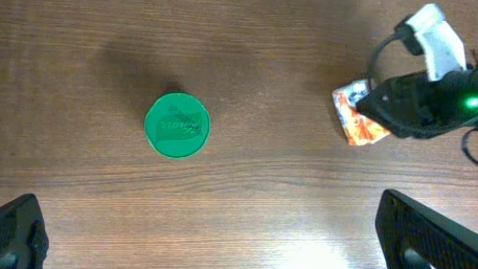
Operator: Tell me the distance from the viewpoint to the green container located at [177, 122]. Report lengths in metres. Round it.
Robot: Roughly 0.34m.
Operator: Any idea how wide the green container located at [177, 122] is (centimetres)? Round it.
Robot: Roughly 6cm.
